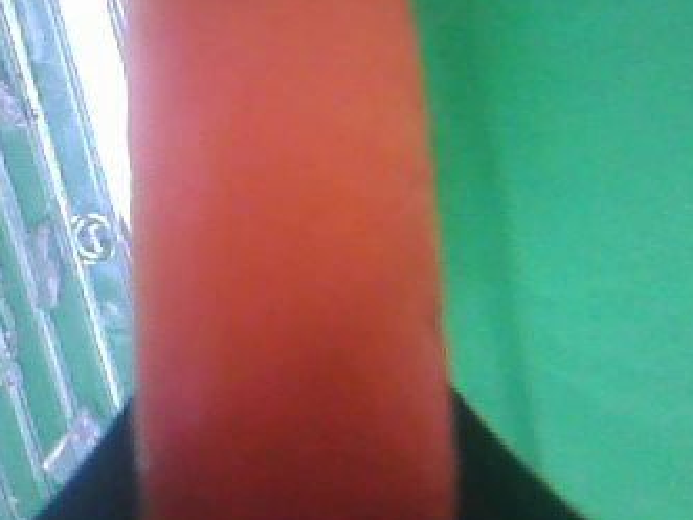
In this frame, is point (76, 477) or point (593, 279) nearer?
point (76, 477)

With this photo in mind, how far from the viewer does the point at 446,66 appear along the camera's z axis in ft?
0.670

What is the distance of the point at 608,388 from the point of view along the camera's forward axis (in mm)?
233

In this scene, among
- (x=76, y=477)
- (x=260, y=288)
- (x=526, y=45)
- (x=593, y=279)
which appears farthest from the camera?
(x=593, y=279)

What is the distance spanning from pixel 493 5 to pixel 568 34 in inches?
0.61

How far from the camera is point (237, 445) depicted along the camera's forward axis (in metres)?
0.067

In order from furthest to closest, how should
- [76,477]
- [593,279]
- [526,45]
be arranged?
1. [593,279]
2. [526,45]
3. [76,477]

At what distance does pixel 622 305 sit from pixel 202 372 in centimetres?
17.1

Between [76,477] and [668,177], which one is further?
[668,177]

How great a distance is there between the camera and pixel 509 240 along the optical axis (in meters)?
0.219

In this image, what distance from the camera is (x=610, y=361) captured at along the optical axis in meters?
0.230

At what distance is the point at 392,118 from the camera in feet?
0.225

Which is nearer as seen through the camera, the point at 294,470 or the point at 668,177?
the point at 294,470

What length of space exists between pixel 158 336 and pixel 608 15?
0.154 meters

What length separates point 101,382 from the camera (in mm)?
235

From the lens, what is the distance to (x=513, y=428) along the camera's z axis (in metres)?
0.238

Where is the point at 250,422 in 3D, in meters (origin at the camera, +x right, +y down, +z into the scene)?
(-0.006, 0.010, 0.067)

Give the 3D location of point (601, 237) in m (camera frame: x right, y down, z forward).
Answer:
(0.051, -0.005, 0.218)

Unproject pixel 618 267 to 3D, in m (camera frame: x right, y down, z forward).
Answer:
(0.055, 0.001, 0.221)

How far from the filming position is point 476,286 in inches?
8.80

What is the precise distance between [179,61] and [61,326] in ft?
0.565

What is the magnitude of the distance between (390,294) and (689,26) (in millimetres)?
152
